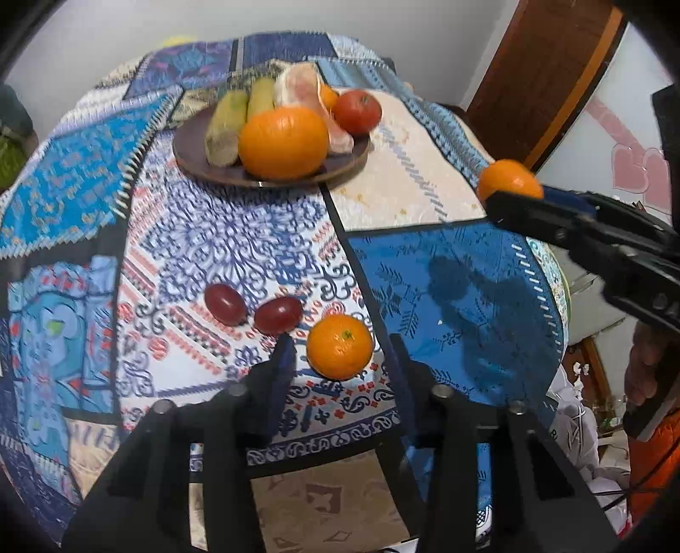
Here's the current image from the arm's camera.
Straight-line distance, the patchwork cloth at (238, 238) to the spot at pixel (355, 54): 0.521 m.
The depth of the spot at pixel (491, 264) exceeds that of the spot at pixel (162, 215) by 0.046 m.
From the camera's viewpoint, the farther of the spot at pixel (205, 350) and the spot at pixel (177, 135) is the spot at pixel (177, 135).
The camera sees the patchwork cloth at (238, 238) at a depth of 0.169 m.
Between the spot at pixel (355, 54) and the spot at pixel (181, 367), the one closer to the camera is the spot at pixel (181, 367).
